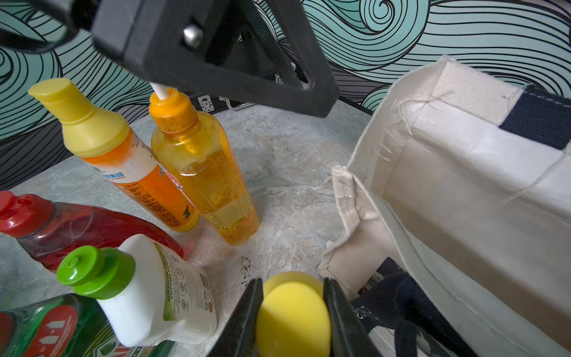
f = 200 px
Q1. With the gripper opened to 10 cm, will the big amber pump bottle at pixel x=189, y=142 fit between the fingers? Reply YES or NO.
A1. YES.

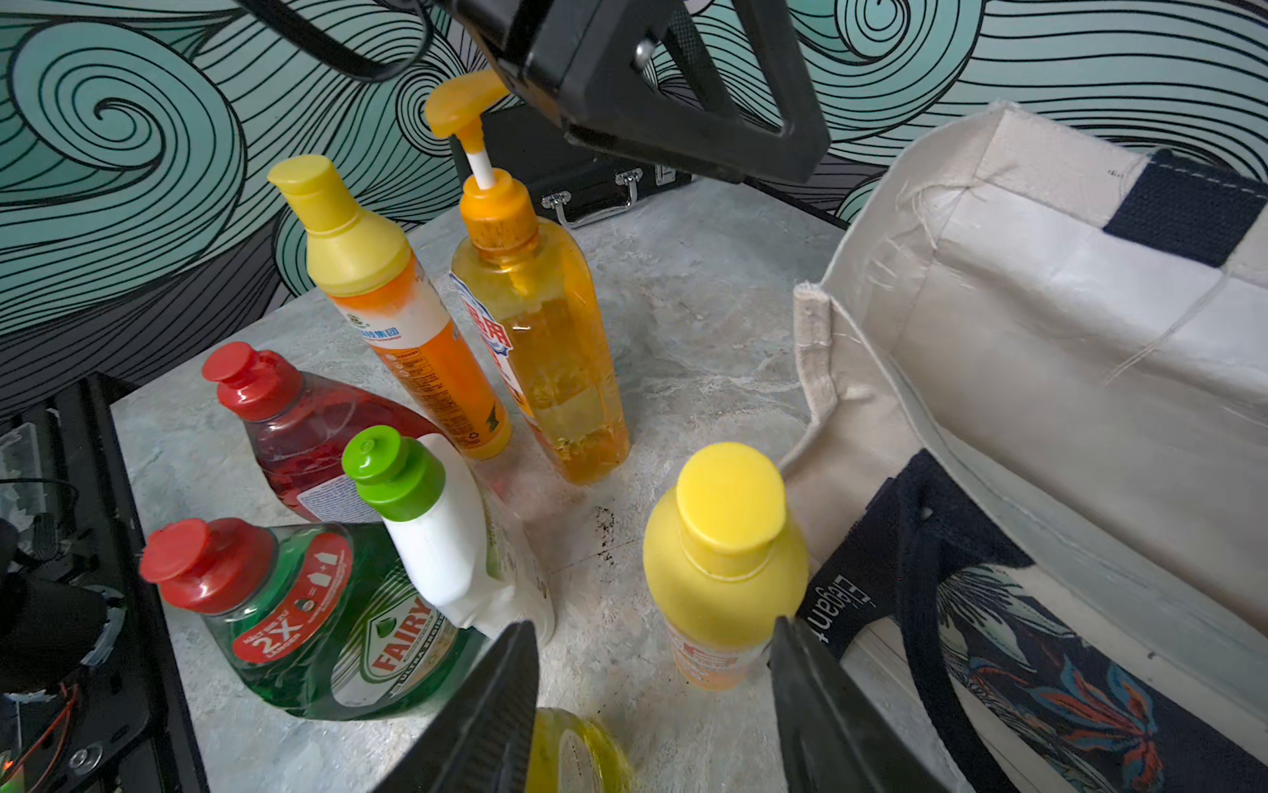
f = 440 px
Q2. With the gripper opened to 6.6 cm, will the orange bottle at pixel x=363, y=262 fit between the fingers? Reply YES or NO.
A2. YES.

